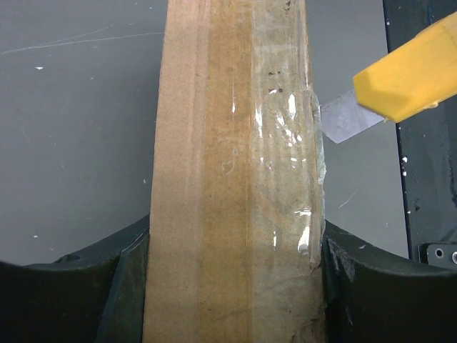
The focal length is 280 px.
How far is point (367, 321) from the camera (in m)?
0.065
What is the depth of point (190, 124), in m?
0.103
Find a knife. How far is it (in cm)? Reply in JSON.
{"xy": [414, 71], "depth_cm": 11.0}
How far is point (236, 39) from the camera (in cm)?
11.1
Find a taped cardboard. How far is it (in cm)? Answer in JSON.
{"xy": [228, 179], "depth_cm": 9.8}
